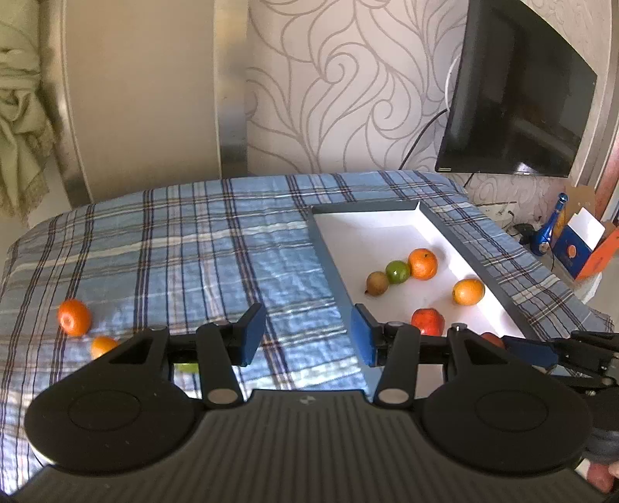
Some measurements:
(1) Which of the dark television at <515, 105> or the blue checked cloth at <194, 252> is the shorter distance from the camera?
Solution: The nearer one is the blue checked cloth.
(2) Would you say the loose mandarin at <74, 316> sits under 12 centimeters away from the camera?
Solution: nope
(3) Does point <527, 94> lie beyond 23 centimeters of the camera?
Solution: yep
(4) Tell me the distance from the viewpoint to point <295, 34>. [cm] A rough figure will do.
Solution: 44 centimeters.
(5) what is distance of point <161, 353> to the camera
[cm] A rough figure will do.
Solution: 8 centimeters from the camera.
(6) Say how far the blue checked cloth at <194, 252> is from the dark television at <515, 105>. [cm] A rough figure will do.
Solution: 85 centimeters
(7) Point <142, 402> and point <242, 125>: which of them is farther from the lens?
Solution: Farther: point <242, 125>
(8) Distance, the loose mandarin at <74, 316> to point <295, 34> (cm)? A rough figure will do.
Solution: 56 centimeters
